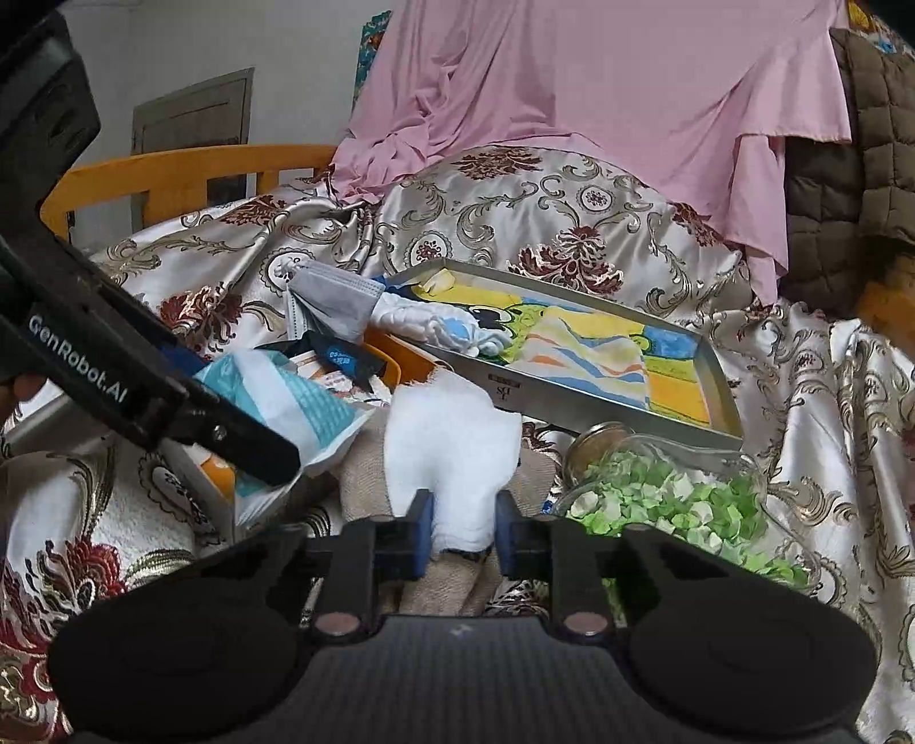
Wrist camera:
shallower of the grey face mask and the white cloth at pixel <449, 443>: the white cloth
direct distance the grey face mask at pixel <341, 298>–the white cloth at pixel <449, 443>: 17 cm
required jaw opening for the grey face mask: 4 cm
